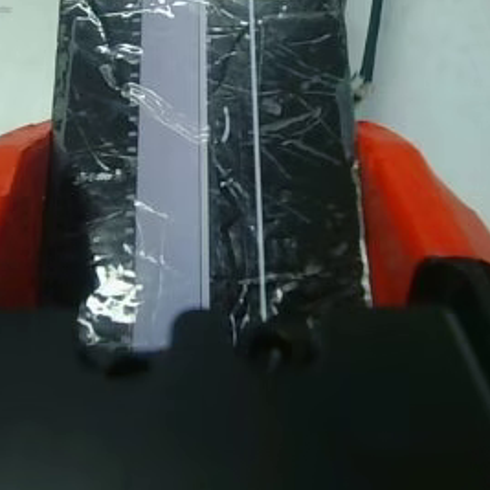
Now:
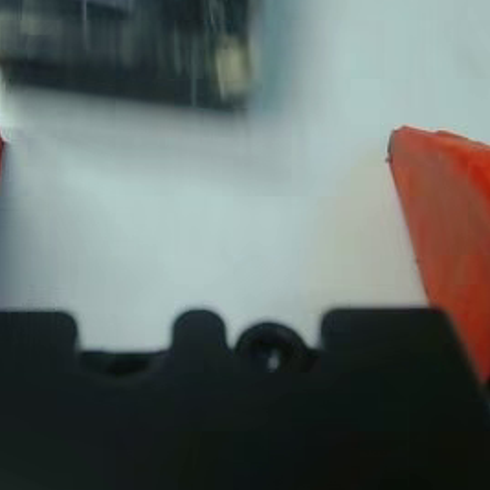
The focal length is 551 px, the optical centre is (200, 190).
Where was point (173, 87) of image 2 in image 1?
moved
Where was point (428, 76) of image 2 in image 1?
out of view
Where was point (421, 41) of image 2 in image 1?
out of view
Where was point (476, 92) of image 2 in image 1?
out of view
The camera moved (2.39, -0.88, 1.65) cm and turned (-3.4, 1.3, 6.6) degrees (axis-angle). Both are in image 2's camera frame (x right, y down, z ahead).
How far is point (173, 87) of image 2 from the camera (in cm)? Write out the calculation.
Match in image 1: it moved, so can't triangulate
Depth ≈ 11.3 cm
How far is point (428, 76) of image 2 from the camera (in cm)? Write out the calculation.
Match in image 1: out of view, so can't triangulate
Depth ≈ 12.9 cm
